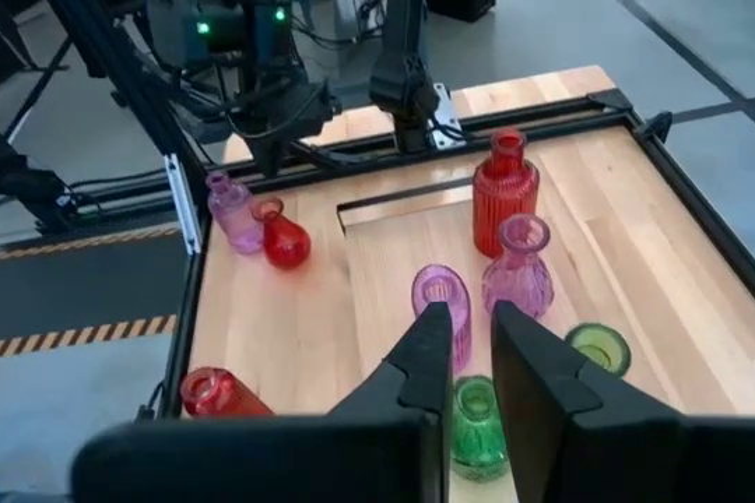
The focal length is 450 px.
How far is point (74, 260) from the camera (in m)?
1.817
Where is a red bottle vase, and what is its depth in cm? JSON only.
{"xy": [287, 238], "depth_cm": 63.1}
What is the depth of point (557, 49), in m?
2.642
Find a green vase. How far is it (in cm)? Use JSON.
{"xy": [480, 456], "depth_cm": 29.6}
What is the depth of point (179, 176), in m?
0.678
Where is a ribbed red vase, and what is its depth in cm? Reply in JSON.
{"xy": [508, 175], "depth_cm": 38.8}
